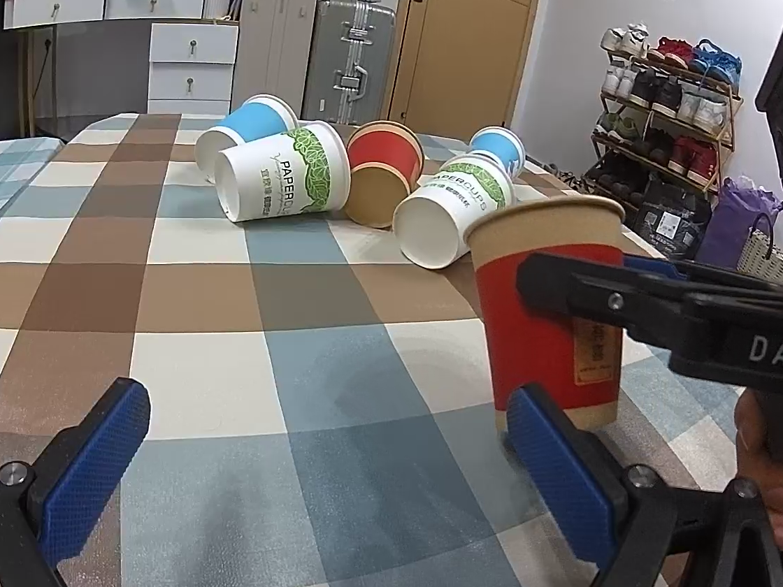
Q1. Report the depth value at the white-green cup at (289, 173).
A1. Looks like 31.5 centimetres.

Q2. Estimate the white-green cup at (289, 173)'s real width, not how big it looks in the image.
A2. I'd estimate 6.3 centimetres.

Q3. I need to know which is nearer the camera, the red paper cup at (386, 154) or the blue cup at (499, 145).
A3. Pretty sure it's the red paper cup.

